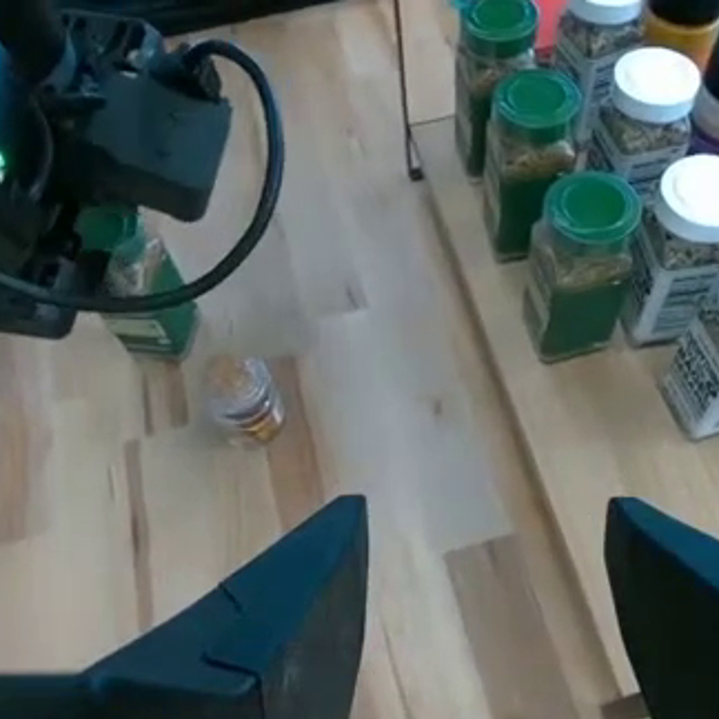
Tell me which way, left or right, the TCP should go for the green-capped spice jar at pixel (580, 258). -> Right
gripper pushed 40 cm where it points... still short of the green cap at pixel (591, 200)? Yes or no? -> No
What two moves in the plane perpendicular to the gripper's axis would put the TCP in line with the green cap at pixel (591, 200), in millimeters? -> 67 mm to the right, 26 mm up
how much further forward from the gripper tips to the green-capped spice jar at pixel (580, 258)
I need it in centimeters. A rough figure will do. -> 24 cm
